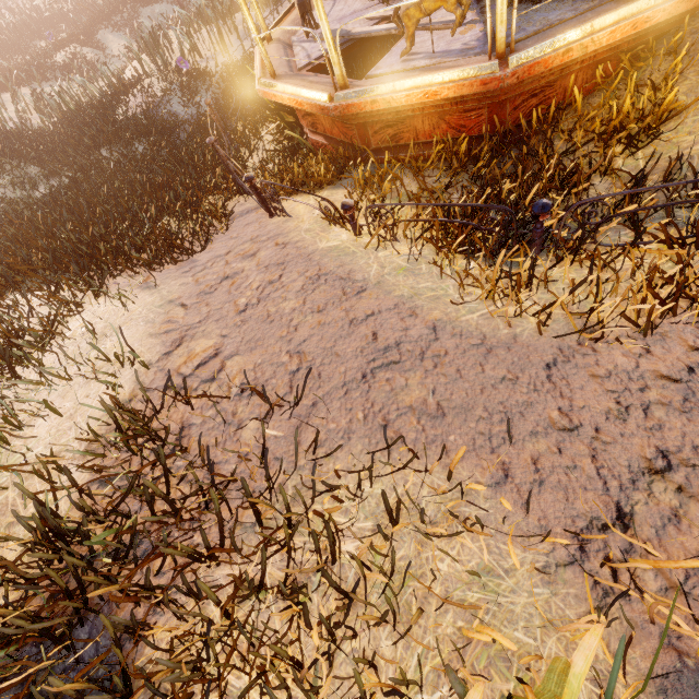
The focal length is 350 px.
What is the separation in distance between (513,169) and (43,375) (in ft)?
19.1

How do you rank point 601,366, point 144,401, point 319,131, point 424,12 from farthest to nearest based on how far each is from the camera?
point 319,131 → point 424,12 → point 144,401 → point 601,366

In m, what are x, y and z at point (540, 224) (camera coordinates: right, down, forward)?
(1.74, -1.14, 3.20)

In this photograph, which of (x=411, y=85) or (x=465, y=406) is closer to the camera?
(x=465, y=406)

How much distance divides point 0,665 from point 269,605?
5.92 feet

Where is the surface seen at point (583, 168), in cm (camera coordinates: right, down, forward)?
(273, -210, 407)

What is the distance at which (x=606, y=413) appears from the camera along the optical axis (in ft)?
7.72

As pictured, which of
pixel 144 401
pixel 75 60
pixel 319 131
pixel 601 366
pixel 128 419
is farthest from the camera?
pixel 75 60

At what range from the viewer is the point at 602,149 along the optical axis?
12.6 ft

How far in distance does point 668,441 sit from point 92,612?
12.1 ft

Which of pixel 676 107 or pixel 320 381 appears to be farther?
pixel 676 107

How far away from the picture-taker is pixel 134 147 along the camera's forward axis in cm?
912

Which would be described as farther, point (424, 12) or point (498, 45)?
point (424, 12)

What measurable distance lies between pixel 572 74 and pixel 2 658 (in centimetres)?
732

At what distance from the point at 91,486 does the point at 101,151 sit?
33.5 feet

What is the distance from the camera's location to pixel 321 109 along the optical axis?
4.69m

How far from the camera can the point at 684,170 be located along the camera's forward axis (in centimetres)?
355

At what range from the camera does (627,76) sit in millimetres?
4121

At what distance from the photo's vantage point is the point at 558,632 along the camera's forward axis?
176 cm

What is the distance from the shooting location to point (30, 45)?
68.7 ft

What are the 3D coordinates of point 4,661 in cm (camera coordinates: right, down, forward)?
(-215, 194, 218)

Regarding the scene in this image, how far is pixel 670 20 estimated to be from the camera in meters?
3.61

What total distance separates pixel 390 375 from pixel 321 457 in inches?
32.6
